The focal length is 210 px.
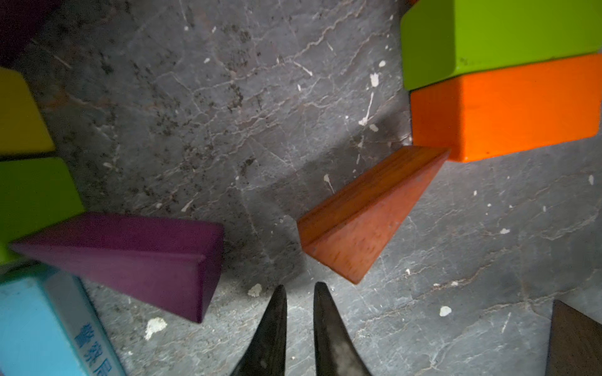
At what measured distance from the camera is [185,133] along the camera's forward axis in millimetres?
91

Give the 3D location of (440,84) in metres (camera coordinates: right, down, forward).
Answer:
(0.055, -0.035, 0.081)

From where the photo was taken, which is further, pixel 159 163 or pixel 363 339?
pixel 363 339

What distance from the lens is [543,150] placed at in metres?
0.12

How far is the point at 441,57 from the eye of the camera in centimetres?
7.7

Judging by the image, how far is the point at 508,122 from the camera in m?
0.08

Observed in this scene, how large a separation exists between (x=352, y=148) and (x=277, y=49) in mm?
53

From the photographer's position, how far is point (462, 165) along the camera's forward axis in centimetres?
11.0

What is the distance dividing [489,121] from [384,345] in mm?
122

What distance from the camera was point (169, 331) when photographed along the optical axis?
0.346 feet

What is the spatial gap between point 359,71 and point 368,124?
2.3 centimetres

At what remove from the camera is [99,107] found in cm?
8.6

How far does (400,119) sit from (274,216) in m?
0.07

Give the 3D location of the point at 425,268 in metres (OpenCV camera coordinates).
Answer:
(0.071, 0.046, 0.118)

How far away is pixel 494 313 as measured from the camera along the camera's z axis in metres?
0.13

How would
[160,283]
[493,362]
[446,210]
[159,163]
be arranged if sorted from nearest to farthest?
1. [160,283]
2. [159,163]
3. [446,210]
4. [493,362]

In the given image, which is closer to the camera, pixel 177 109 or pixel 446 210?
pixel 177 109

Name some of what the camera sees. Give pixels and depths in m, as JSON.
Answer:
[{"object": "orange wedge", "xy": [364, 221], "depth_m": 0.075}, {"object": "orange brick", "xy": [501, 107], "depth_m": 0.076}]
